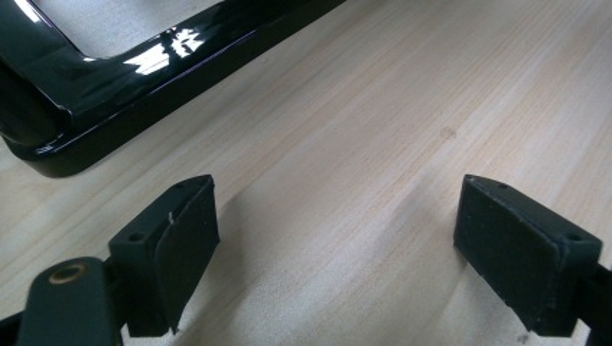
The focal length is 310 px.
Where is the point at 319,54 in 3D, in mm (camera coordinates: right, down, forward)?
(6, -55, 144)

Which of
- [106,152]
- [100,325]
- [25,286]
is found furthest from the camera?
[106,152]

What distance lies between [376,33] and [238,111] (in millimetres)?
78

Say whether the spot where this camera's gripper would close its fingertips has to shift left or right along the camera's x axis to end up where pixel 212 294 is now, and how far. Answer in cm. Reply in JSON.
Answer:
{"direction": "left", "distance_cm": 3.8}

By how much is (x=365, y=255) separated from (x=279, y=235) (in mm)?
29

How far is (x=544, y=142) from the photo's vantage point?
121 millimetres

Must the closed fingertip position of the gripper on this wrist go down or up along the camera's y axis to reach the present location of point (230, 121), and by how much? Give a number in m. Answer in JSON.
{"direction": "up", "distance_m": 0.028}

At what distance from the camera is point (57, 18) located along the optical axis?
0.15m

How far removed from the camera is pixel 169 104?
0.404 feet

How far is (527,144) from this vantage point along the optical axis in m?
0.12

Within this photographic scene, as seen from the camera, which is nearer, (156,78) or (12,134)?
(12,134)

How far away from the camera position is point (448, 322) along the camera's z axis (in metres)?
0.09

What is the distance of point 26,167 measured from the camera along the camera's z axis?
0.374 feet

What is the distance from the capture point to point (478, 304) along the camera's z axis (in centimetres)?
9.3

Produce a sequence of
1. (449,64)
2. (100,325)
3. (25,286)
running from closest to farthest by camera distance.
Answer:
(100,325)
(25,286)
(449,64)

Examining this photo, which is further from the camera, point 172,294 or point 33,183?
point 33,183

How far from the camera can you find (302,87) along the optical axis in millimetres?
134

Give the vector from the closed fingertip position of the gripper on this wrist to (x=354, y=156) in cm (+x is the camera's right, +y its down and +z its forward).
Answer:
(0.8, -1.4, 0.4)

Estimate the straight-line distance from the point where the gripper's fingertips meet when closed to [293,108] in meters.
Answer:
0.04

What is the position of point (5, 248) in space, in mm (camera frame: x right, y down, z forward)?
(-97, 24, 100)

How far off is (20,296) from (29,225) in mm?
24

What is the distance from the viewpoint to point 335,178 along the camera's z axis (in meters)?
0.11

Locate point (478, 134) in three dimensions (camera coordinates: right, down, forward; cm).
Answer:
(6.8, -1.5, 12.3)

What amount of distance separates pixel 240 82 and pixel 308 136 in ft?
0.13

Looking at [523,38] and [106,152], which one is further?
[523,38]

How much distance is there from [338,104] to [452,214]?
61 millimetres

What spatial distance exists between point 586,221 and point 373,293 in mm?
78
